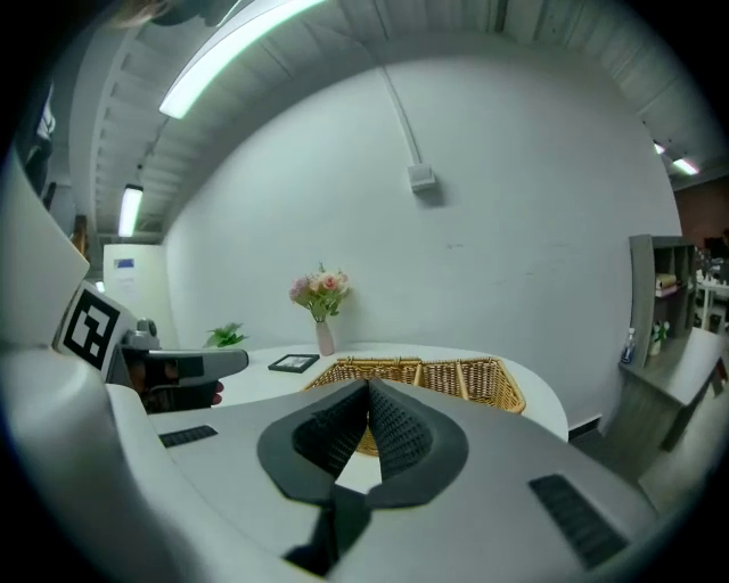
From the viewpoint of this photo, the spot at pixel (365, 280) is 693 millimetres away.
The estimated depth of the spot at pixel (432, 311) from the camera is 625 millimetres.
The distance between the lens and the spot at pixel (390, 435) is 80 millimetres.
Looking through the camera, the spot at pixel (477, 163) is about 512 millimetres away.
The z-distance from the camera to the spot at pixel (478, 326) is 576 millimetres.
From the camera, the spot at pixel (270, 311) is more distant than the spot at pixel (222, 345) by 313 millimetres.
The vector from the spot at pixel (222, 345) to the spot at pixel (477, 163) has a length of 1252 millimetres.
